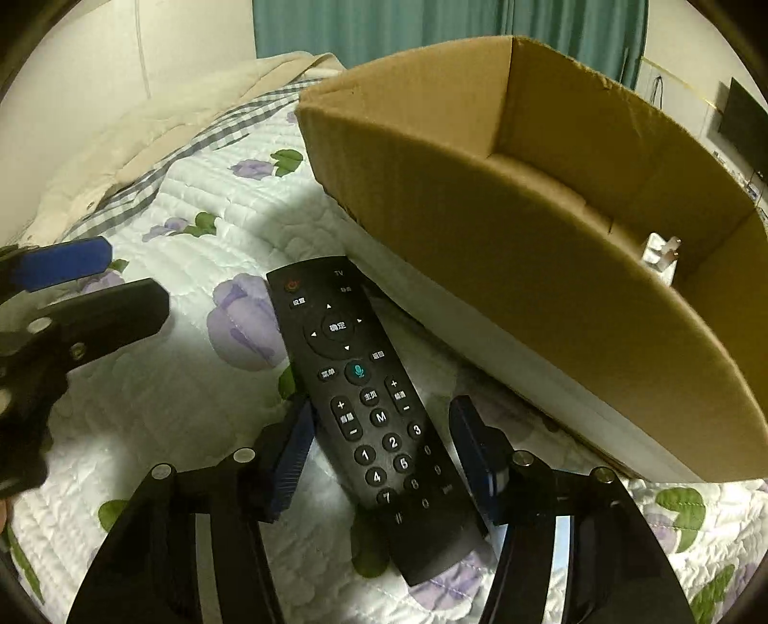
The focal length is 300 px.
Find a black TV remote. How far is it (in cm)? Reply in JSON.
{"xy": [370, 408], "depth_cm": 11.1}
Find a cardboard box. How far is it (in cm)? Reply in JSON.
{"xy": [528, 231], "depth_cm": 5.3}
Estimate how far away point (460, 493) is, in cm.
10.3
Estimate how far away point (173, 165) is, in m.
0.201
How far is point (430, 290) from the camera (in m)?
0.096
